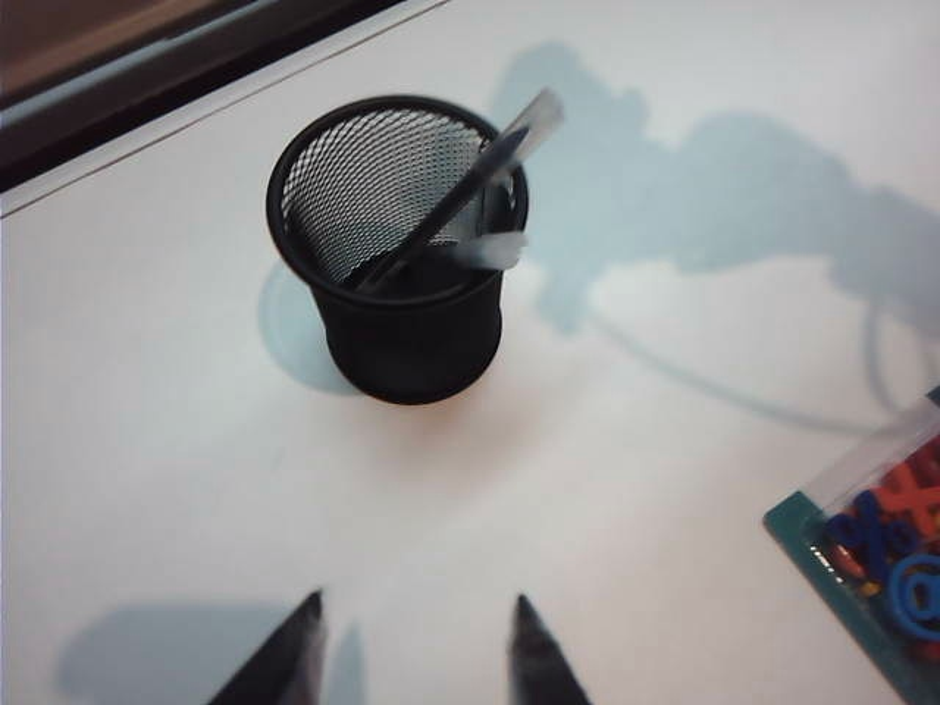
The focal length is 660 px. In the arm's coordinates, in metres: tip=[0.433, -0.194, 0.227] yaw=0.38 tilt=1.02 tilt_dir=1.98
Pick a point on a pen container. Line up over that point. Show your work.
Pen container: pixel (400, 315)
Where the gripper would land: (475, 692)
Offset right in the picture ≈ -0.024 m
Offset up in the picture ≈ 0.108 m
Picture right, in the arm's axes = (cos(yaw), sin(yaw)) = (cos(0.38), sin(0.38)) = (0.929, 0.371)
Picture up, in the arm's axes = (-sin(yaw), cos(yaw)) = (-0.371, 0.929)
Move = offset right × picture right + offset up × picture up = -0.024 × (0.929, 0.371) + 0.108 × (-0.371, 0.929) = (-0.062, 0.091) m
New position = tip + move = (0.433, -0.194) + (-0.062, 0.091) = (0.371, -0.103) m
Length of the move = √((-0.062)² + 0.091²) = 0.110 m
Lined up to begin with (within 0.02 m)? 0.110 ≥ 0.02, so no
